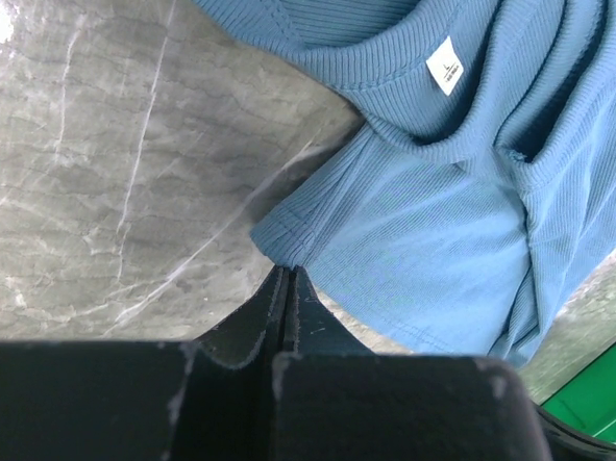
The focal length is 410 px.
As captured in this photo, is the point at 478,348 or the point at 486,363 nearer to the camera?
the point at 486,363

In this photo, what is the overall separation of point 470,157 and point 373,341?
14.2 cm

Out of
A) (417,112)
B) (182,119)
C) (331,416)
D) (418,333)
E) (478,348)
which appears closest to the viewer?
(331,416)

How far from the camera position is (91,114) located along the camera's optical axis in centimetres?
12.1

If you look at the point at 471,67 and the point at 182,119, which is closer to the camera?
the point at 182,119

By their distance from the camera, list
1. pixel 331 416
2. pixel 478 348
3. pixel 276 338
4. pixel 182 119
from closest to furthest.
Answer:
pixel 331 416 < pixel 276 338 < pixel 182 119 < pixel 478 348

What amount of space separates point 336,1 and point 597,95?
13.3 cm

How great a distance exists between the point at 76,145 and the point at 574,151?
0.684 feet

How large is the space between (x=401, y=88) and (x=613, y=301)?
41.1cm

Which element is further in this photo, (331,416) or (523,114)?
(523,114)

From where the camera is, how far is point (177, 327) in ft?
0.63

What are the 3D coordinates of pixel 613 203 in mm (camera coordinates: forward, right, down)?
(252, 191, -17)

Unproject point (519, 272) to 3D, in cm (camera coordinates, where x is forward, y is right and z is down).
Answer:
(26.6, 13.9, 2.7)

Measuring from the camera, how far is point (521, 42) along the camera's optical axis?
6.28 inches

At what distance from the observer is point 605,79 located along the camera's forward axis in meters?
0.18

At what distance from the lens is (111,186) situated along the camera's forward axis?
0.450 ft

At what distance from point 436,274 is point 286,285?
0.14 meters

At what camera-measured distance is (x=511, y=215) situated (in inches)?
8.74

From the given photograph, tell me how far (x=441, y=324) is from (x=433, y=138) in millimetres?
146

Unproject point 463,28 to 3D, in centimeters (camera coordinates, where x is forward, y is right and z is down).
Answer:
(14.5, 5.6, -7.3)

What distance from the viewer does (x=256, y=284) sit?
194 millimetres

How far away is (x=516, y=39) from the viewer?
6.18 inches

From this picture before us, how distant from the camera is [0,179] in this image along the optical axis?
0.401 feet
